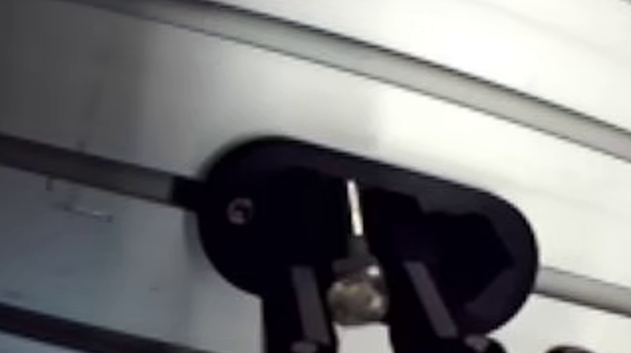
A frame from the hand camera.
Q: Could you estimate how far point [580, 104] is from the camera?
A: Looks like 23.0 cm.
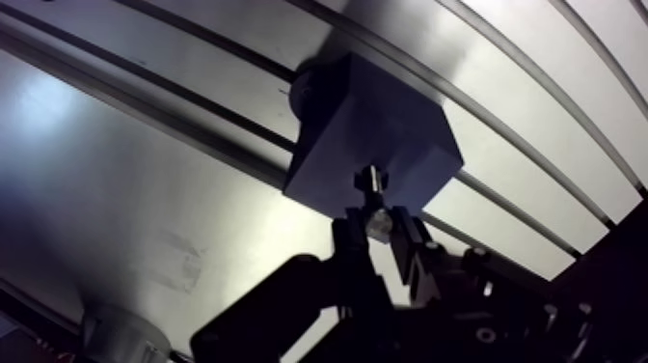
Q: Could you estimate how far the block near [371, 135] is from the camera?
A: Looks like 18.3 cm.
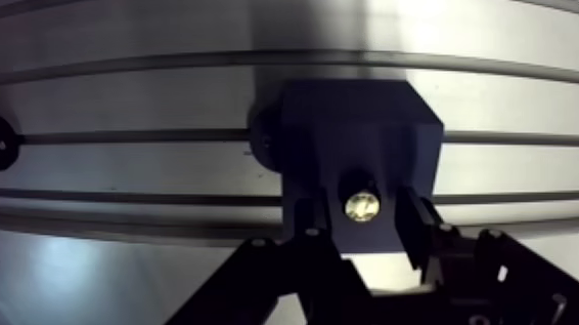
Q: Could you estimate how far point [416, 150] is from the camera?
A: Looks like 17.2 cm.
